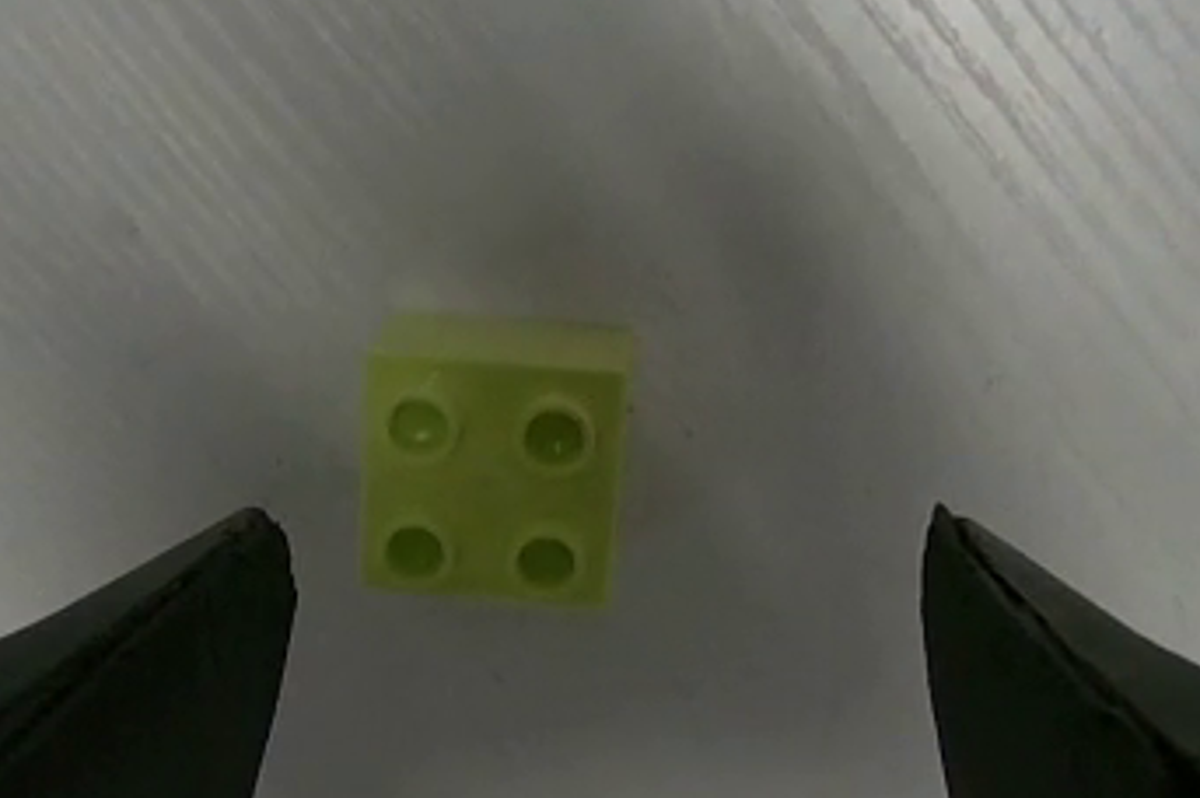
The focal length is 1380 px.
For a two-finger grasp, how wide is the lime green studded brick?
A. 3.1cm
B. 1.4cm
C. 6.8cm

A

